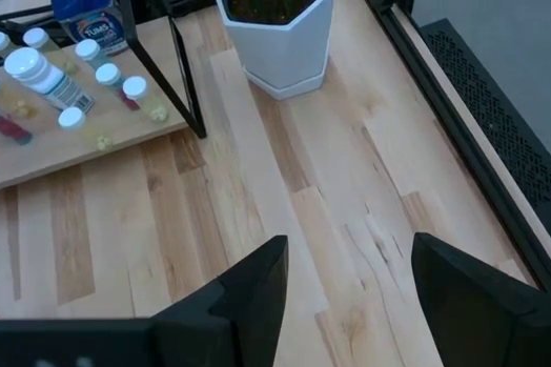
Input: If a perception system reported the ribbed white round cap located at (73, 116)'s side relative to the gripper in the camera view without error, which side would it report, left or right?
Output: Left
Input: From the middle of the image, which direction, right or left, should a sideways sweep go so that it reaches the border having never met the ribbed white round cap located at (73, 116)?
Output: Right
